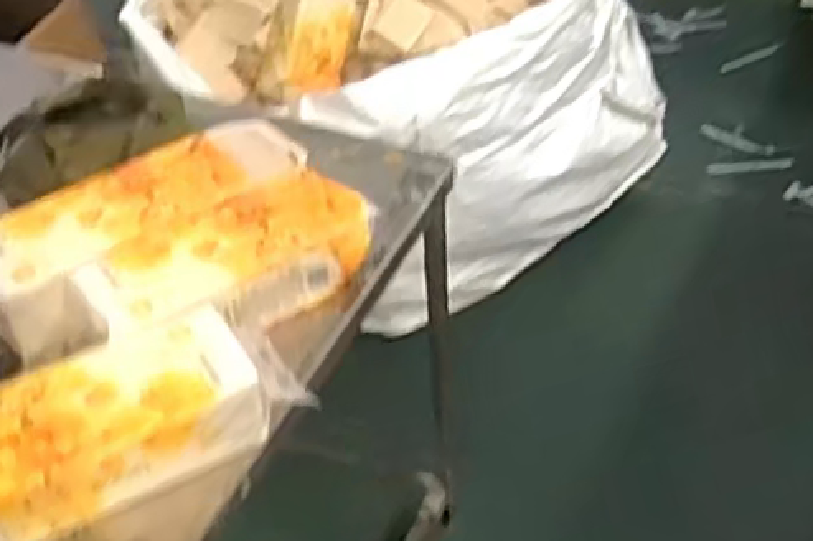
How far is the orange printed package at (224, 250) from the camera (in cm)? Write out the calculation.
Opposite edges: (100, 324), (375, 210)
Physical size ≈ 33.6 cm
Apparent size = √((375 − 100)² + (324 − 210)²) = 298 px
Focal length ≈ 1020 px
Distance = focal length × physical size ÷ apparent size = 1020 × 33.6 ÷ 298 = 115.0 cm
